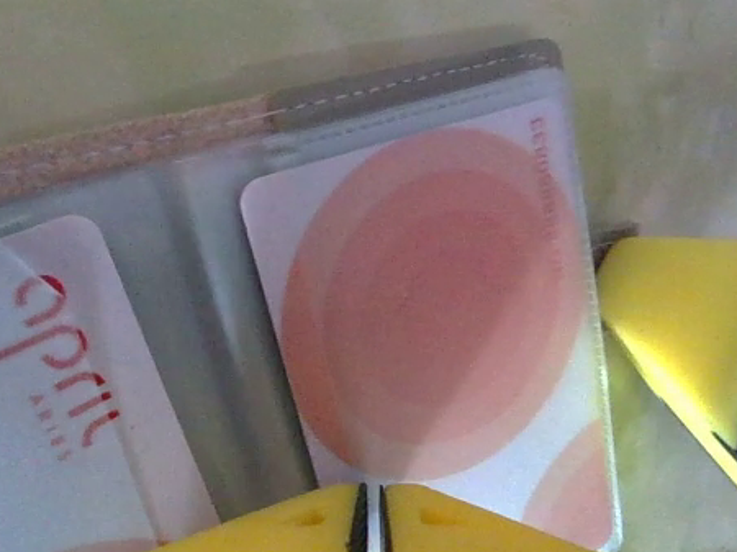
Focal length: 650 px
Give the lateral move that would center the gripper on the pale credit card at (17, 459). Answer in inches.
left by 1.5

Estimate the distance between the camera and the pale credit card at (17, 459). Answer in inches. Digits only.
2.7

